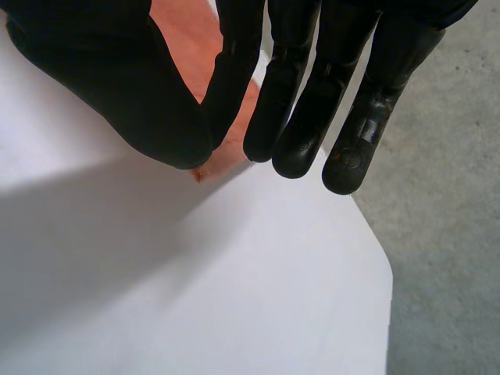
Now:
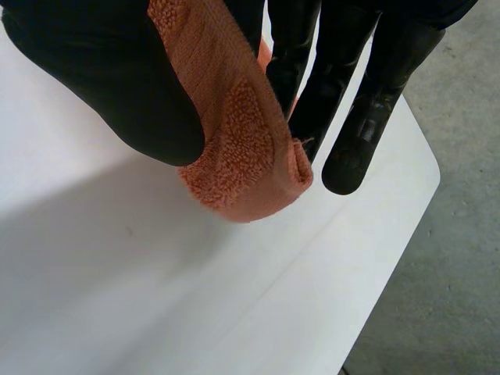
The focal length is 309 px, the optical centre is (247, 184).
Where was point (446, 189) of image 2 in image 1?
[397, 282]
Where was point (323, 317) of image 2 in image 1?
out of view
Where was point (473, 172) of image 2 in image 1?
[422, 264]
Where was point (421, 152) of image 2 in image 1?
[372, 247]
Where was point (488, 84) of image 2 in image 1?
[426, 178]
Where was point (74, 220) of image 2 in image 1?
out of view
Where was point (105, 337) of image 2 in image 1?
out of view
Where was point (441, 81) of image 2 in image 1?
[381, 173]
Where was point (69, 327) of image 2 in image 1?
out of view
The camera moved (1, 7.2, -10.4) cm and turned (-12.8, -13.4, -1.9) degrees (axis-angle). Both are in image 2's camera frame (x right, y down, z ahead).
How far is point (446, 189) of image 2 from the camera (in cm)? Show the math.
In image 1: (397, 282)
Lens distortion: small
Without the rotation = (397, 282) rotated by (12.8, 13.4, 1.9) degrees = (486, 225)
Disparity in x = 486 − 446 = 40 px
Pixels from centre = 486 − 247 = 239 px
Depth = (focal length × move right − pixels from centre × move ahead) / disparity = (309 × 1 − 239 × (-10.4)) / 40 = (309 − (-2485.6)) / 40 = 2794.6 / 40 = 69.9 cm
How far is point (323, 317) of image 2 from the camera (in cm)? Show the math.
In image 1: out of view, so can't triangulate
Depth ≈ 34.5 cm
